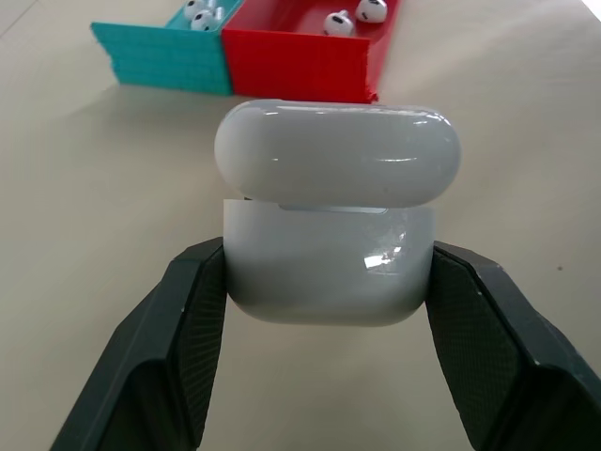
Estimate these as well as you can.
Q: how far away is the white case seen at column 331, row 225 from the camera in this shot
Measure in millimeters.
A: It's roughly 83 mm from the lens.
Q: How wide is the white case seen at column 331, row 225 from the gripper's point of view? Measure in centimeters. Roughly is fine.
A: Maybe 3 cm.
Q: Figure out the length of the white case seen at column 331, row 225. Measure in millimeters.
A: Looks like 48 mm.
